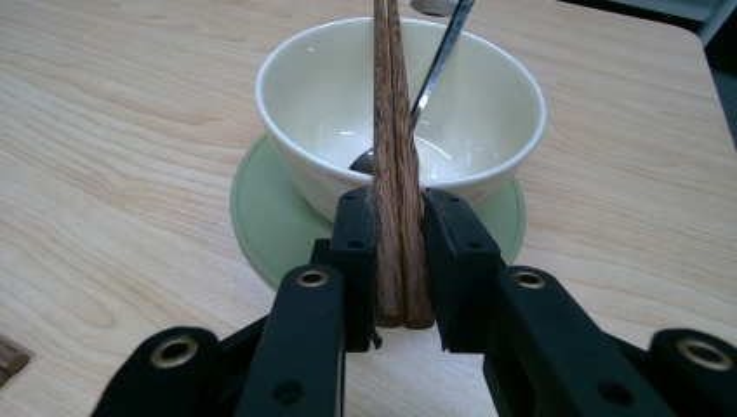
* **the bowl at (487, 96) → the spoon at (444, 52) length (m):** 0.031
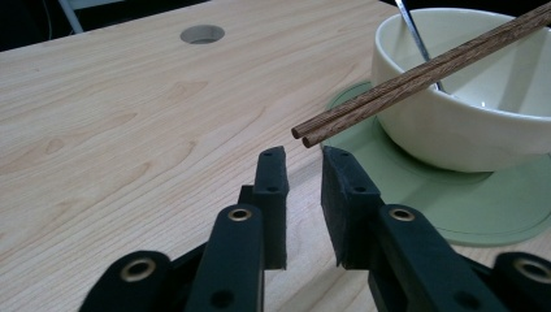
* **the cream bowl at (468, 122) → point (293, 146) length (m):** 0.107
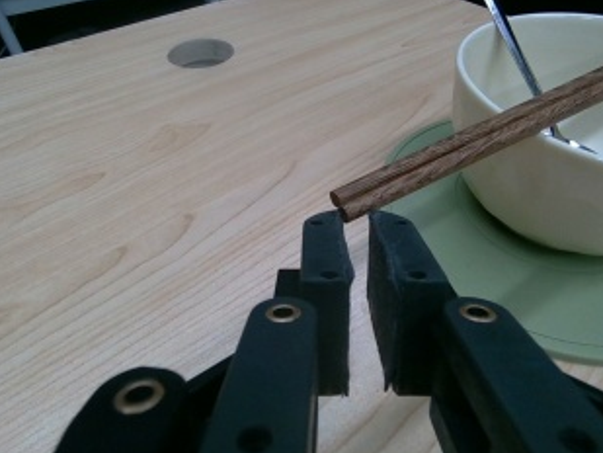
* **point (135, 190) → the green saucer at (584, 323) length (m):** 0.212
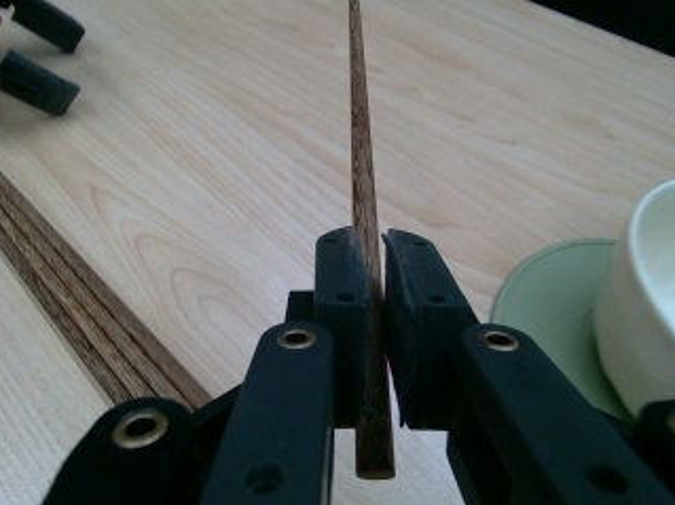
* **point (426, 277) → the green saucer at (544, 296) length (m):** 0.160
